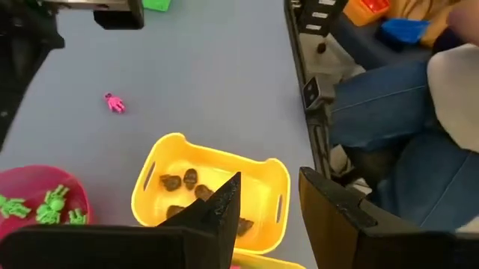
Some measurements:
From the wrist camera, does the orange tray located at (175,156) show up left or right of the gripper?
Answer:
left
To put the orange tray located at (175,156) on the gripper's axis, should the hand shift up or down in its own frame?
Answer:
Down
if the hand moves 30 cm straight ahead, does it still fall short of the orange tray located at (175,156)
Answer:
No
